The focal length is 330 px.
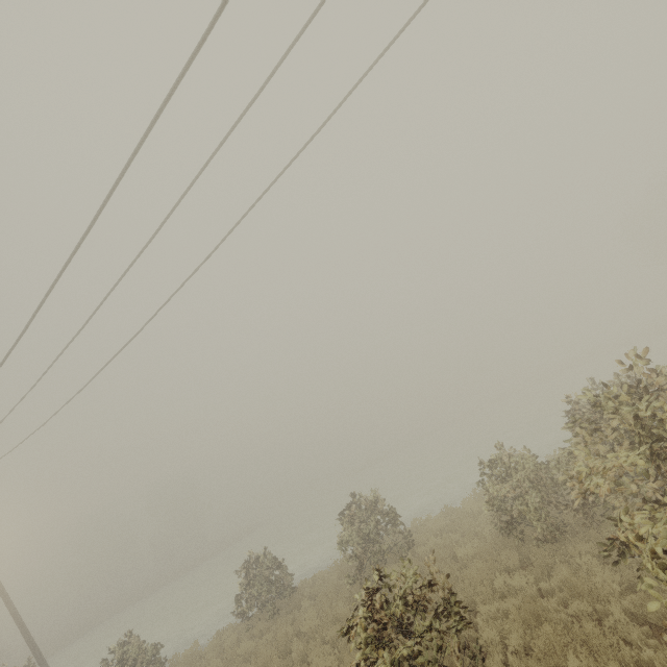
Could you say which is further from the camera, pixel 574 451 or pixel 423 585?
pixel 574 451

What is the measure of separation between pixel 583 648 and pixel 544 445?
17.5m

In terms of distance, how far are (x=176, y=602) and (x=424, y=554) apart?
2886cm

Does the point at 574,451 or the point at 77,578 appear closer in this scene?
the point at 574,451

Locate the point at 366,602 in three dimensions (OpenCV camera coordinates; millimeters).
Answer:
(552, 4528, 5605)

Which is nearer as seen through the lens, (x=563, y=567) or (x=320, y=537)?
(x=563, y=567)

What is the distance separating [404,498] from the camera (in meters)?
25.4

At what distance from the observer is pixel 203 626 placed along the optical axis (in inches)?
722

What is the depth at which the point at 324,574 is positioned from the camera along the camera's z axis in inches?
583

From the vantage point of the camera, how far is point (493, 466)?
34.2 feet

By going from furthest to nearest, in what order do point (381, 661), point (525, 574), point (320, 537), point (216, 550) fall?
point (216, 550)
point (320, 537)
point (525, 574)
point (381, 661)

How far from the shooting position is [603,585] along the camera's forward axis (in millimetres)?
6438

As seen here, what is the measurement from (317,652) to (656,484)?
931cm

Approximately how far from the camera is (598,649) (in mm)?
5426

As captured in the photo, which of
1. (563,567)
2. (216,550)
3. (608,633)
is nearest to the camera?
(608,633)

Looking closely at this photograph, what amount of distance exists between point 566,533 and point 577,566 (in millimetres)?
1439

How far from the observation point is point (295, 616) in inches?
486
